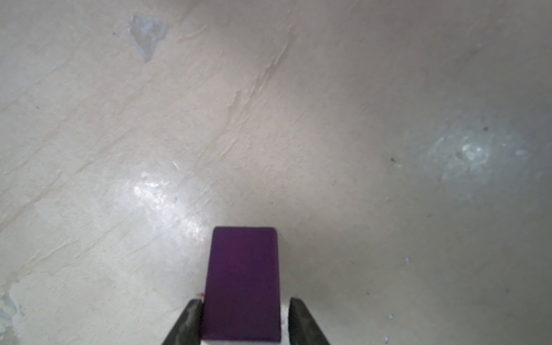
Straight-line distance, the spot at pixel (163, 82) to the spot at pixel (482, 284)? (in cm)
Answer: 16.3cm
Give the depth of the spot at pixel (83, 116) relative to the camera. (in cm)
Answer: 10.2cm
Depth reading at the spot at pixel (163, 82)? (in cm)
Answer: 10.3cm
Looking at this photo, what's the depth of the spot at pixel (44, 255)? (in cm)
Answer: 10.6cm
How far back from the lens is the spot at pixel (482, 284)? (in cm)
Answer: 11.8cm
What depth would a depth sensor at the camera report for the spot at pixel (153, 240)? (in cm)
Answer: 10.8cm
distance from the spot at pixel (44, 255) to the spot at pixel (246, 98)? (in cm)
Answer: 12.1cm
